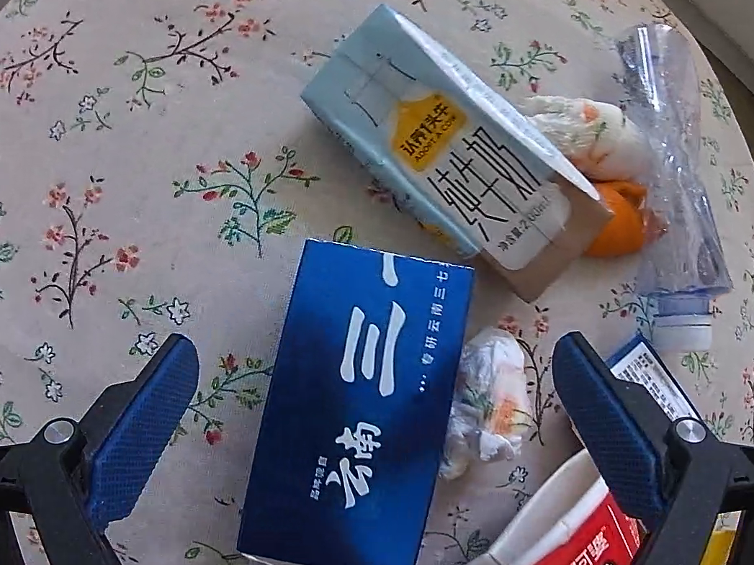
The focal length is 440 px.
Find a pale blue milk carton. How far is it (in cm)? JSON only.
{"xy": [436, 144], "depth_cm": 15.9}
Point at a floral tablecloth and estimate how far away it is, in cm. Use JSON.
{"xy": [105, 151], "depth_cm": 16.2}
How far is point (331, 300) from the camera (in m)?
0.129
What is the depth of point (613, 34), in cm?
25.3
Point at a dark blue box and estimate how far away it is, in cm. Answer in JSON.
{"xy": [361, 410], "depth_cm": 12.1}
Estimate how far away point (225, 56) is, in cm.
18.8
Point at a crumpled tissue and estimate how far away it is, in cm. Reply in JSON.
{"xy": [487, 407], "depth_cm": 14.0}
